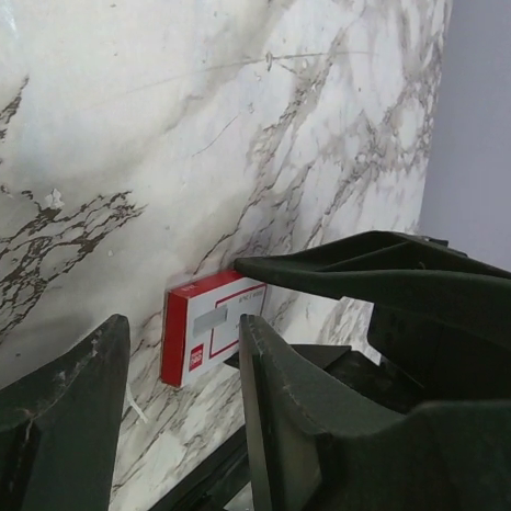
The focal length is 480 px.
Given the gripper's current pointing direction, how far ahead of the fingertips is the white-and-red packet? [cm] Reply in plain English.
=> Measured along the approach axis, the fingertips are short of the white-and-red packet by 3.3 cm.
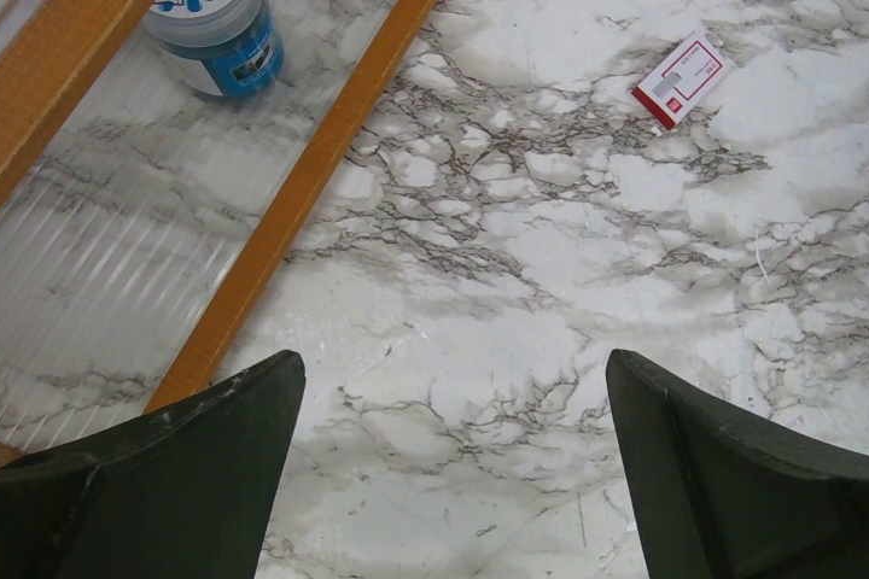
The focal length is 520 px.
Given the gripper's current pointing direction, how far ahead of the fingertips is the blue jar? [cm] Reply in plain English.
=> Measured along the approach axis, the fingertips are short of the blue jar by 18.7 cm.
